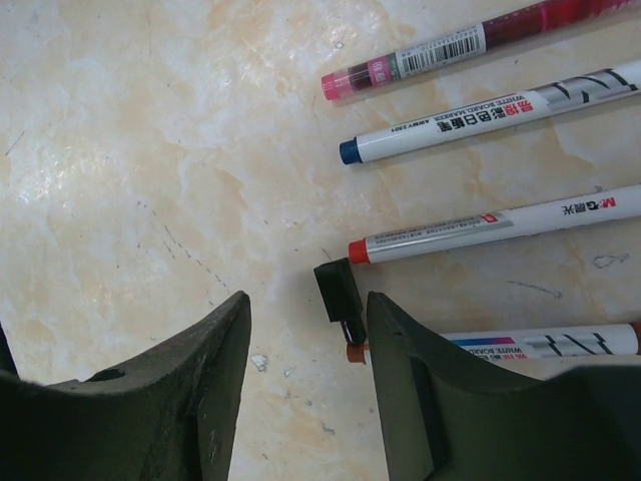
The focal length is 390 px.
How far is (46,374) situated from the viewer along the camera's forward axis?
22.8 cm

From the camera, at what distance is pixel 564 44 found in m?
0.131

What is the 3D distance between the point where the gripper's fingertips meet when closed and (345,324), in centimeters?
2.0

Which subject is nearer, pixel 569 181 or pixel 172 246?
pixel 569 181

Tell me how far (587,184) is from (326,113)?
9.9 centimetres

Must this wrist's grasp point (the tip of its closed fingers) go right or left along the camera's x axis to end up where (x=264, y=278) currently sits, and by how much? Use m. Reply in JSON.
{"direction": "left", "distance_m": 0.021}

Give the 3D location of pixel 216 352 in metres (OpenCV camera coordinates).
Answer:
(-0.025, 0.027, 0.096)

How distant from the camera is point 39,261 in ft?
0.716

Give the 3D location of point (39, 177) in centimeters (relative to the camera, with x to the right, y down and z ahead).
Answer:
(-15.2, -3.6, 21.0)

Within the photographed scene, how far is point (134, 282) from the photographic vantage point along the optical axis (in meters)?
0.200

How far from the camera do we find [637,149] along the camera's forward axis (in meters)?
0.129

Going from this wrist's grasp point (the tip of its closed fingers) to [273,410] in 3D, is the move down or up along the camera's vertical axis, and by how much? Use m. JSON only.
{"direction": "down", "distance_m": 0.058}

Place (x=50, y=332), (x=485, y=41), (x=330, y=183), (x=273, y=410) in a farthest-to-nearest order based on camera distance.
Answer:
1. (x=50, y=332)
2. (x=273, y=410)
3. (x=330, y=183)
4. (x=485, y=41)

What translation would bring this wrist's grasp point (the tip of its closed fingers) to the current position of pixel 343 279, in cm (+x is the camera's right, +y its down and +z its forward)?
(1.3, -0.6, 0.5)

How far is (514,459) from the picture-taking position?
0.046 metres

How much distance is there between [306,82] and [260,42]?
0.089 feet

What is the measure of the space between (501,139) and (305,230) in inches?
3.26

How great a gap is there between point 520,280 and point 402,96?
0.268 feet

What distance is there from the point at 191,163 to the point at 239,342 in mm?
95

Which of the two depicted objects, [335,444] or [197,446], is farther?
[335,444]

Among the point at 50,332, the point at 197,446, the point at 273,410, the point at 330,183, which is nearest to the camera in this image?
the point at 197,446

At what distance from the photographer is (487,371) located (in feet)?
0.243

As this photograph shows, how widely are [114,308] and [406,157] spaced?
0.544 feet

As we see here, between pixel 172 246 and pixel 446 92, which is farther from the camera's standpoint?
pixel 172 246

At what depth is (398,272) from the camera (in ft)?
0.518

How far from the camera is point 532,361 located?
0.482 ft

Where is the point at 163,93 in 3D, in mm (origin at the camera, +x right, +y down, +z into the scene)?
(-72, -69, 180)
